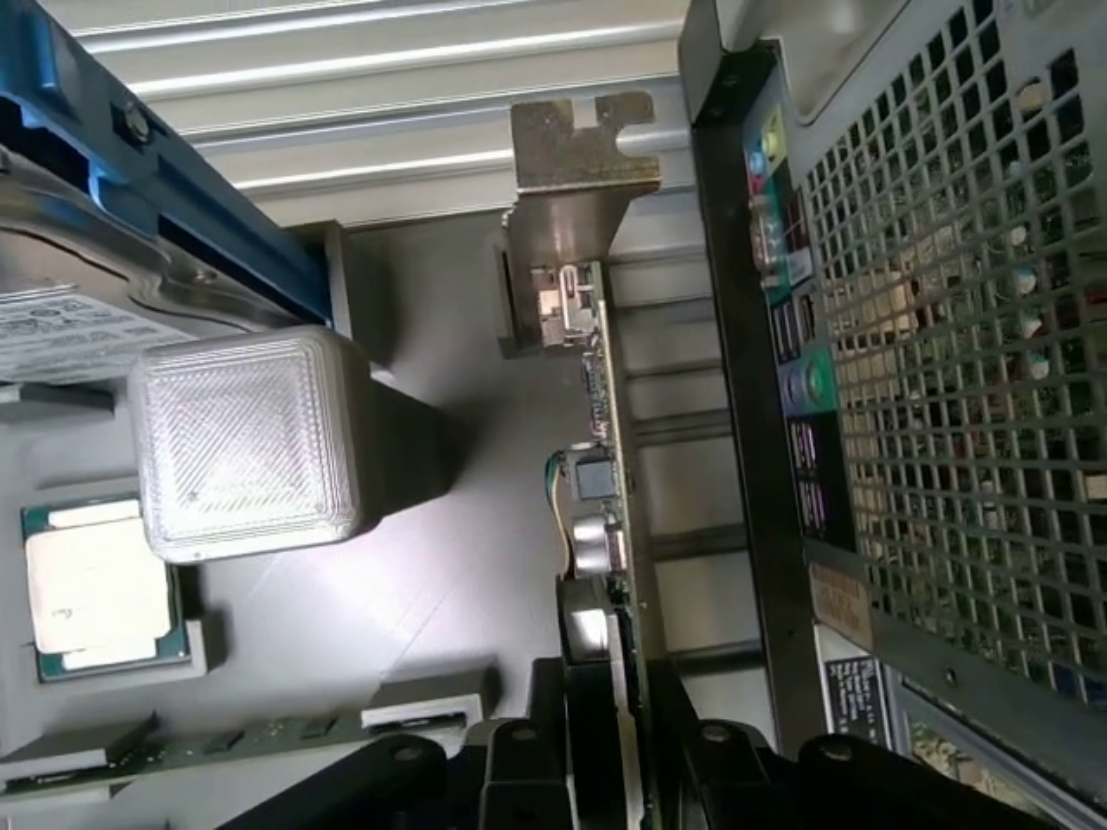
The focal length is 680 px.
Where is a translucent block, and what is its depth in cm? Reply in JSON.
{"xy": [251, 441], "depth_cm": 8.9}
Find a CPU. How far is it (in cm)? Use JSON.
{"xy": [95, 590], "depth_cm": 21.4}
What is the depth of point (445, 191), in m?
0.24
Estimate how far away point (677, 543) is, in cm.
23.2
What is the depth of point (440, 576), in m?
0.23
